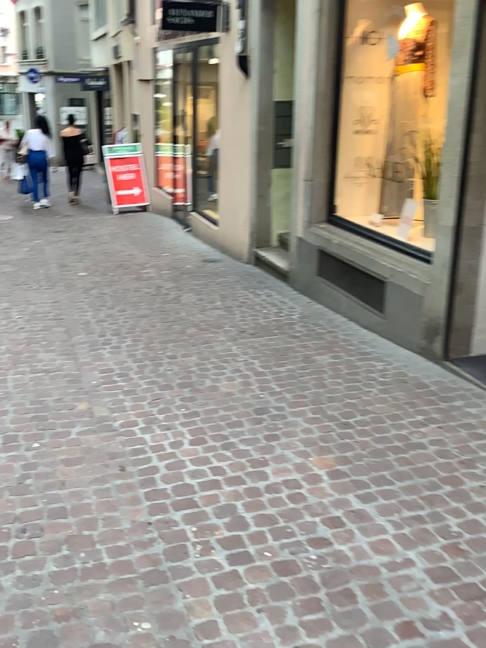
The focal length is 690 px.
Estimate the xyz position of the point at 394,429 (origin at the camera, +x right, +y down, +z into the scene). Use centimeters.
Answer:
(75, 52, 347)

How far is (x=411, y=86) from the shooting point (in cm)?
464

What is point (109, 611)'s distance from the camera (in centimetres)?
225

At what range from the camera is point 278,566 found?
247cm

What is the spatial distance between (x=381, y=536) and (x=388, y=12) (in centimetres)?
368

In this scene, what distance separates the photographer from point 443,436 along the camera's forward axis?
11.1 feet

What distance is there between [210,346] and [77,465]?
1.78 m

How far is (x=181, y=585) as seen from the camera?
93.5 inches

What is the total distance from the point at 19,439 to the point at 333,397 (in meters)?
1.69

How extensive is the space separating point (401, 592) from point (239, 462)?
105cm

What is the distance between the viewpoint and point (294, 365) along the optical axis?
4.42 meters

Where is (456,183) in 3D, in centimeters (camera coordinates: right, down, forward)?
(124, -82, 399)

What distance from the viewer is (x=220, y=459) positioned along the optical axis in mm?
3232

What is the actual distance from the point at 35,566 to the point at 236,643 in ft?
2.60

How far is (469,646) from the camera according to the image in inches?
82.2

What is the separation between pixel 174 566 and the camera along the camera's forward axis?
247cm

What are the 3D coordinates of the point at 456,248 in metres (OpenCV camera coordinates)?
(1.27, -0.45, 4.10)

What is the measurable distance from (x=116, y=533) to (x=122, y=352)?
212 centimetres
